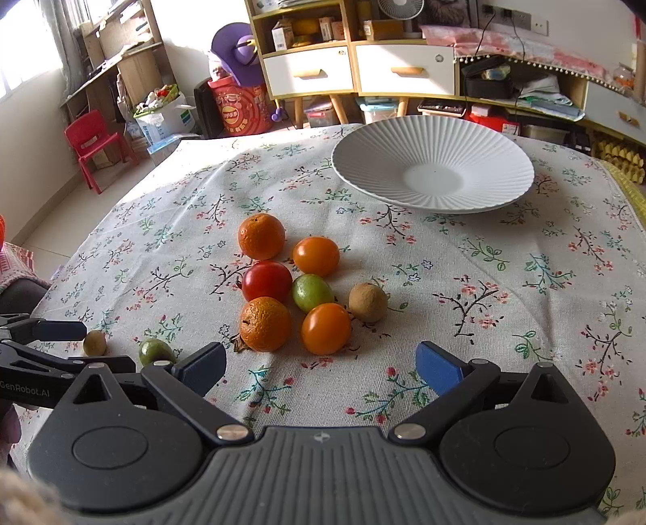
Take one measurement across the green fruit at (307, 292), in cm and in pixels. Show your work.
Physical size ~ 2.6 cm
Edges: (293, 298), (327, 284)
Apparent size = sqrt((327 - 293)**2 + (298 - 284)**2) = 37 px
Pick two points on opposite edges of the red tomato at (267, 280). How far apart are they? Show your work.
Physical size ~ 3.7 cm
Edges: (242, 280), (292, 281)
Apparent size = sqrt((292 - 242)**2 + (281 - 280)**2) = 50 px
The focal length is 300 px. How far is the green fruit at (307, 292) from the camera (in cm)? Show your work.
Distance = focal length * physical size / apparent size = 300 * 2.6 / 37 = 21.1 cm
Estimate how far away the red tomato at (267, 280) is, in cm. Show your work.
Distance = focal length * physical size / apparent size = 300 * 3.7 / 50 = 22.2 cm
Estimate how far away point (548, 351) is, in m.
0.15
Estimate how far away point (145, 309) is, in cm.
25.6
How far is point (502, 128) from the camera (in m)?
0.90
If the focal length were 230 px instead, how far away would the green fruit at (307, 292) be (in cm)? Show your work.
Distance = focal length * physical size / apparent size = 230 * 2.6 / 37 = 16.2 cm
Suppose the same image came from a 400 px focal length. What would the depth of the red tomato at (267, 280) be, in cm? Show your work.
Distance = focal length * physical size / apparent size = 400 * 3.7 / 50 = 29.6 cm
